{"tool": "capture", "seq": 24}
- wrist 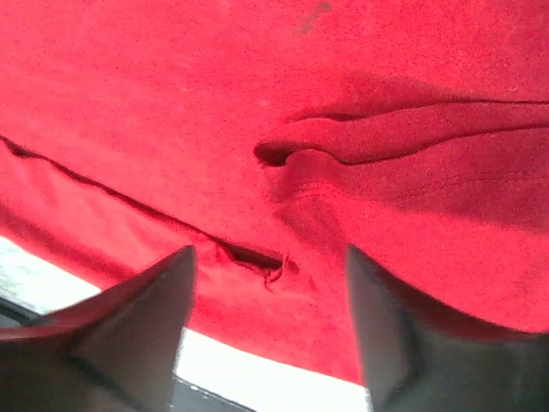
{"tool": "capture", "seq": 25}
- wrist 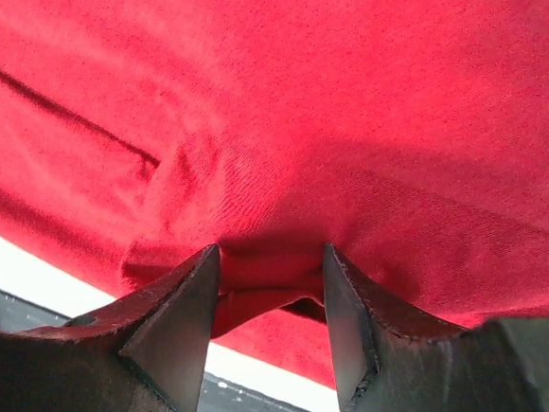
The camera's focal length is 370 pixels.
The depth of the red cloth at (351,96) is 11.2 cm.
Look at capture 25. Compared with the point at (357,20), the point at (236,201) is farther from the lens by 3.5 cm.
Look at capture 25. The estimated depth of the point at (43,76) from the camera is 15.5 cm.
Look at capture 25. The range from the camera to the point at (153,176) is 15.3 cm.
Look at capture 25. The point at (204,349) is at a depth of 12.1 cm.
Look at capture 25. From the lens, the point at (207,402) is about 27.0 cm away.
